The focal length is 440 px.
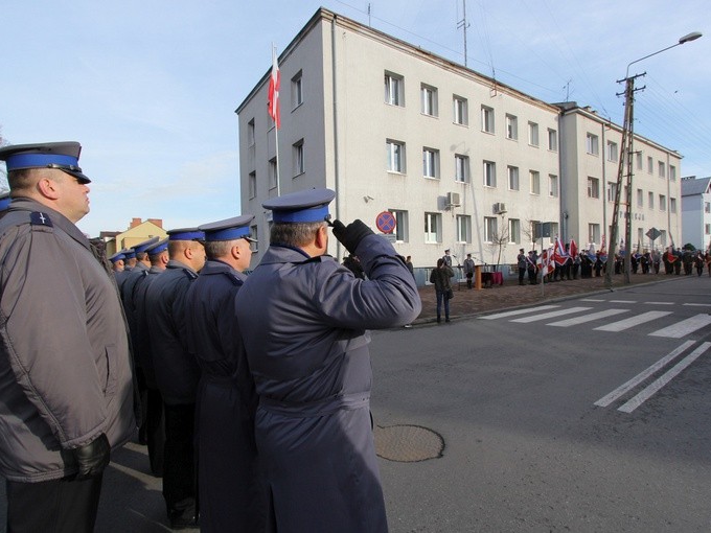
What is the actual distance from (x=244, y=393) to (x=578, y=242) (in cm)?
3322

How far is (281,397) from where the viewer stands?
1.89 m

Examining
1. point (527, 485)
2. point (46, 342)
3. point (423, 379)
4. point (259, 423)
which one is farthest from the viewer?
point (423, 379)

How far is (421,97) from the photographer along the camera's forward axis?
73.3 ft

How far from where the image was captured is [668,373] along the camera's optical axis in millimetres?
6263

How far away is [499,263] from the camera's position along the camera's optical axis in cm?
2550

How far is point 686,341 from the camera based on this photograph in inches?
331

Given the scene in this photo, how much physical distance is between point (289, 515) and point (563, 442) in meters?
3.17

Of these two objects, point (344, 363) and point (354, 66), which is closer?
point (344, 363)

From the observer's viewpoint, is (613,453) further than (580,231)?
No

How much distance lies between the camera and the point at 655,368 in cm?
652

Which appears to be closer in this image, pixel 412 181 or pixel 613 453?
pixel 613 453

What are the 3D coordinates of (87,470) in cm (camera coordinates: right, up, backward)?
(-105, -80, -172)

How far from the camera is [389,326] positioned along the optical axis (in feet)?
5.98

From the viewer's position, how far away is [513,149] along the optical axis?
87.6 feet

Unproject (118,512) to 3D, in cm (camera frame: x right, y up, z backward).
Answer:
(-171, -177, -316)

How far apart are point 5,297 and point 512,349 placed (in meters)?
7.68

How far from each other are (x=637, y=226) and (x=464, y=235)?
24311 mm

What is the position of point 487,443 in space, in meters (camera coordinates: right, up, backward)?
(1.20, -1.61, -4.06)

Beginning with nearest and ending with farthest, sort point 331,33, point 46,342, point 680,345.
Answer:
point 46,342 → point 680,345 → point 331,33

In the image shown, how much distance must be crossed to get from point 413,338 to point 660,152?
149ft

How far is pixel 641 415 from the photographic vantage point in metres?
4.72

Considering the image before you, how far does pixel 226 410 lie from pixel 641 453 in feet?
11.6
